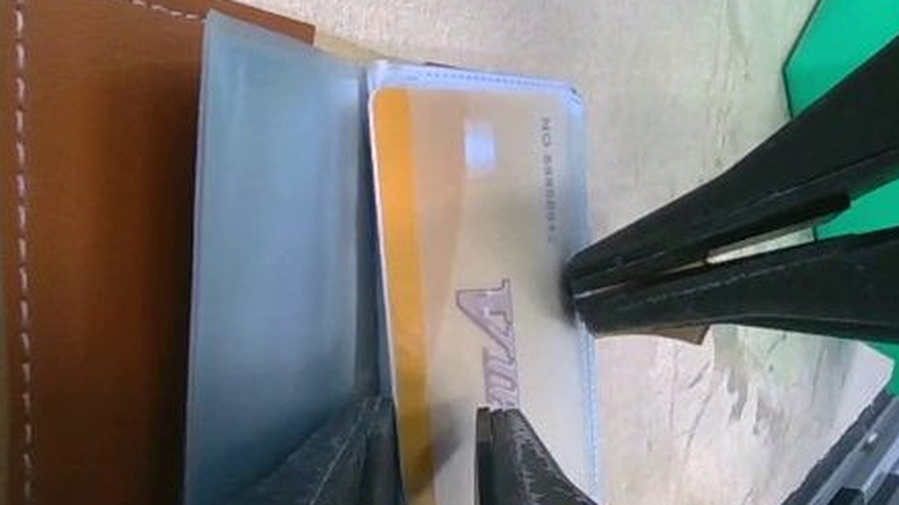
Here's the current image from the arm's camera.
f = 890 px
How far to go forward till I'm level with the gold credit card at column 475, row 136? Tell me briefly.
Answer:
Something like 40 mm.
How far is the gold credit card at column 475, row 136 laterally from where the fingertips are? Tell me briefly.
Answer:
Close to 7 mm right.
